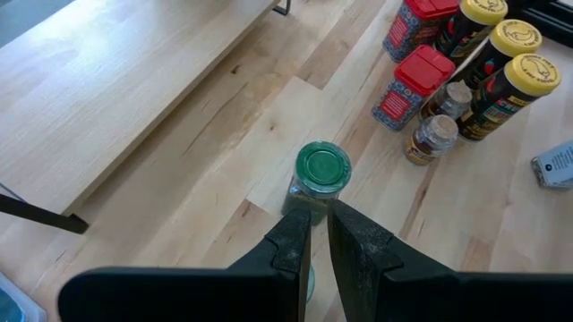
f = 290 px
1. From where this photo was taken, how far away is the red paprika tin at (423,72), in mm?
313 millimeters
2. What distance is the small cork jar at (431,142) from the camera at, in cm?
31.8 centimeters
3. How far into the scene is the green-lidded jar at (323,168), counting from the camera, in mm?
224 millimeters
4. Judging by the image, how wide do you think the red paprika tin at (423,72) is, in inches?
1.7 inches
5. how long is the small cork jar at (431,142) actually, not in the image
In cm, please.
6.5 centimeters
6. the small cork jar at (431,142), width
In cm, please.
4.2 centimeters
